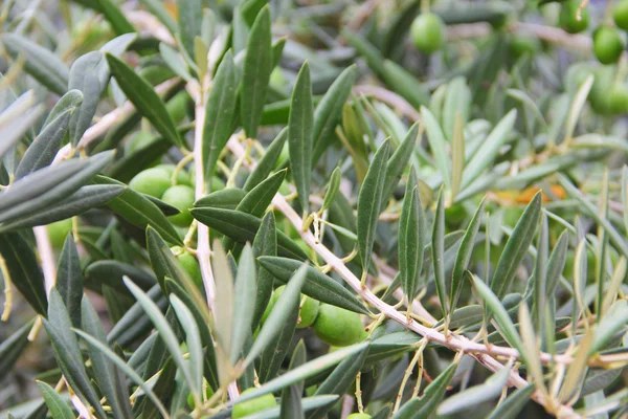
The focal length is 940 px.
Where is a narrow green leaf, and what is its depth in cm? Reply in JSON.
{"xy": [301, 135], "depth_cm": 36.7}
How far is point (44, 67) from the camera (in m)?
0.399
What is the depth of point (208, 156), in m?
0.376
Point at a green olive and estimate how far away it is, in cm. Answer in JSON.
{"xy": [303, 312], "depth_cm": 34.3}
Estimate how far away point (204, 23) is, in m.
0.443
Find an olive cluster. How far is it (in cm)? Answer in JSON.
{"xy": [324, 321], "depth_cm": 34.6}
